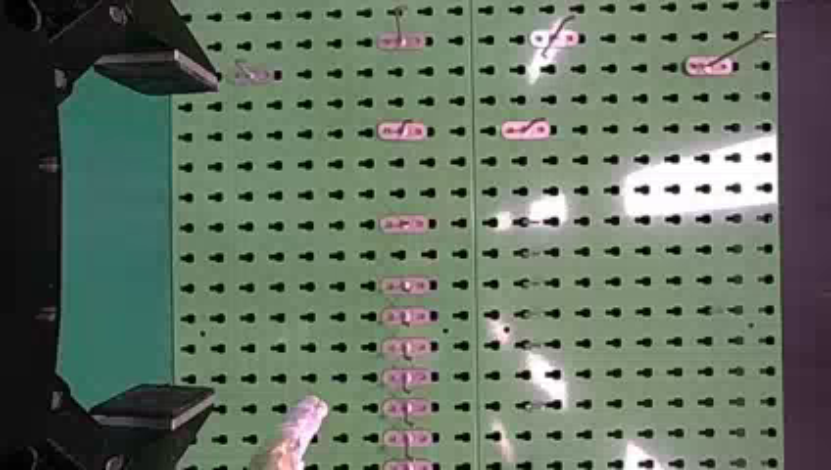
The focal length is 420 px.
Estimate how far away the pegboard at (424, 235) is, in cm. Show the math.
Physical size ≈ 98.6 cm
Edge pixels: (175, 235), (777, 235)
Apparent size = 777 − 175 = 602 px
Depth = focal length × physical size ÷ apparent size = 420 × 98.6 ÷ 602 = 68.8 cm
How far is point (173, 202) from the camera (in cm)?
69.4
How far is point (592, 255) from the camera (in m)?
0.688
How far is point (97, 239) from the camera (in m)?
0.536
